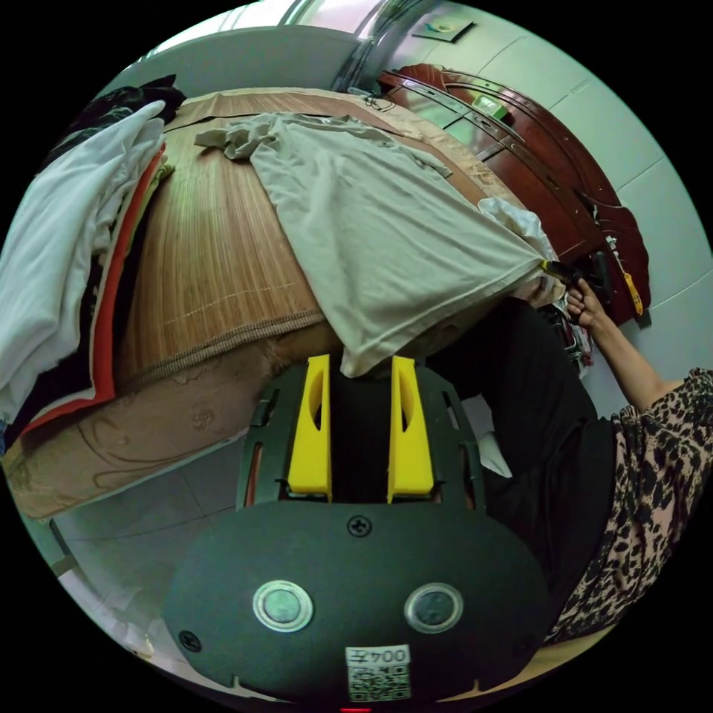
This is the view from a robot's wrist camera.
The z-distance from the camera to the surface at (255, 303) is 17cm.
The z-distance from the camera to the surface at (211, 356) is 15cm.
The z-distance from the camera to the surface at (188, 372) is 14cm.
The z-distance from the camera to the surface at (263, 209) is 20cm.
The z-distance from the camera to the surface at (277, 233) is 20cm.
The z-distance from the camera to the surface at (264, 350) is 17cm.
The surface at (515, 339) appears at a camera distance of 37cm.
The distance of the surface at (264, 350) from the surface at (211, 356) is about 5cm.
